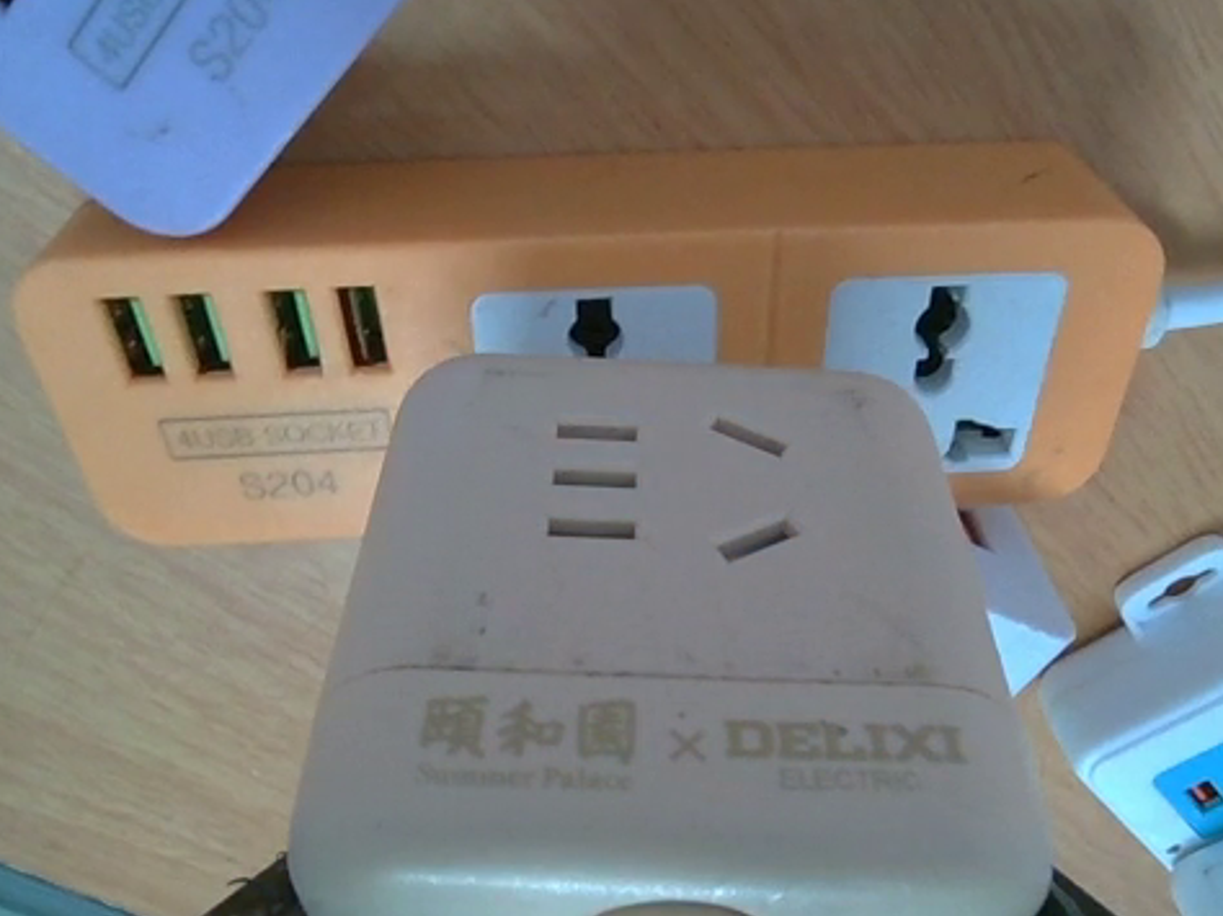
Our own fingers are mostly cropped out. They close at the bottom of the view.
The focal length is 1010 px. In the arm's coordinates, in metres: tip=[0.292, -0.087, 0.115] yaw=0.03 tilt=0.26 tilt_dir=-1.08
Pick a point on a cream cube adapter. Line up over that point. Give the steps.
Cream cube adapter: pixel (669, 814)
Where the gripper would land: (659, 904)
Error right in the picture ≈ 0.000 m
Error up in the picture ≈ 0.028 m
Picture right, in the arm's axes = (cos(yaw), sin(yaw)) = (cos(0.03), sin(0.03)) = (1.000, 0.030)
Picture up, in the arm's axes = (-sin(yaw), cos(yaw)) = (-0.030, 1.000)
Move = error right × picture right + error up × picture up = 0.000 × (1.000, 0.030) + 0.028 × (-0.030, 1.000) = (-0.001, 0.028) m
Target = tip + move = (0.292, -0.087) + (-0.001, 0.028) = (0.291, -0.059) m
Length of the move = √((-0.001)² + 0.028²) = 0.028 m
Lined up already (within 0.02 m)? 0.028 ≥ 0.02, so no
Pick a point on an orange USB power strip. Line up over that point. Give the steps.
Orange USB power strip: pixel (228, 372)
Where the gripper would land: (659, 904)
Error right in the picture ≈ -0.053 m
Error up in the picture ≈ 0.017 m
Picture right, in the arm's axes = (cos(yaw), sin(yaw)) = (cos(0.03), sin(0.03)) = (1.000, 0.030)
Picture up, in the arm's axes = (-sin(yaw), cos(yaw)) = (-0.030, 1.000)
Move = error right × picture right + error up × picture up = -0.053 × (1.000, 0.030) + 0.017 × (-0.030, 1.000) = (-0.054, 0.015) m
Target = tip + move = (0.292, -0.087) + (-0.054, 0.015) = (0.238, -0.072) m
Length of the move = √((-0.054)² + 0.015²) = 0.056 m
Lined up already (within 0.02 m)? 0.056 ≥ 0.02, so no
